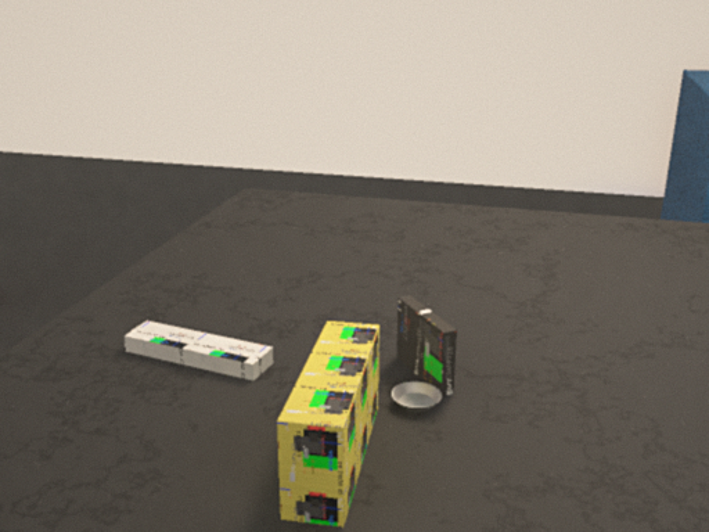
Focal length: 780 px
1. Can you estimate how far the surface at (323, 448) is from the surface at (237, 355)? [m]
0.346 metres
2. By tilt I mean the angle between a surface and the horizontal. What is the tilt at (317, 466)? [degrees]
90 degrees
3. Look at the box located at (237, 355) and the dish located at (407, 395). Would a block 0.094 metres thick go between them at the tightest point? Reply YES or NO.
YES
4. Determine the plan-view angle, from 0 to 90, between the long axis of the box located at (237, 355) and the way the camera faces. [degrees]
67 degrees
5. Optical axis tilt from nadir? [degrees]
69 degrees
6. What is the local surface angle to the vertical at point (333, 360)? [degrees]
90 degrees
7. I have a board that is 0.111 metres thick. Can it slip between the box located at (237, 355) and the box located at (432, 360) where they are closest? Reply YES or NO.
YES
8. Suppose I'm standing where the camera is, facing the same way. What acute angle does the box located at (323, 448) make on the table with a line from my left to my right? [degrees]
80 degrees
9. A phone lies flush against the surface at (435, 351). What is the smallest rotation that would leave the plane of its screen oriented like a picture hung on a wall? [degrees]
0 degrees
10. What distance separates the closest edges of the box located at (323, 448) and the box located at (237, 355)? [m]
0.117 metres
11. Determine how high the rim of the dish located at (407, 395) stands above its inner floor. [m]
0.011 metres
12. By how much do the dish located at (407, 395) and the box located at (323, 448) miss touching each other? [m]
0.019 metres
